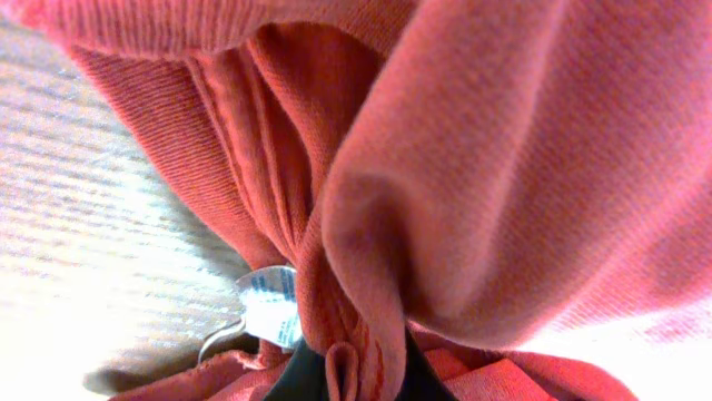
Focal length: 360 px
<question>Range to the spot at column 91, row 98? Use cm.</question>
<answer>6.8 cm</answer>
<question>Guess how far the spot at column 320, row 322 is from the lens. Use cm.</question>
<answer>8.2 cm</answer>
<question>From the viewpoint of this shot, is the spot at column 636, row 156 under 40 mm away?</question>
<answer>no</answer>
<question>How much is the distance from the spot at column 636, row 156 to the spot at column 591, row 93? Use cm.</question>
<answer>1.6 cm</answer>
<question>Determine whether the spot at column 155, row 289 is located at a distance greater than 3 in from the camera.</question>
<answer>yes</answer>
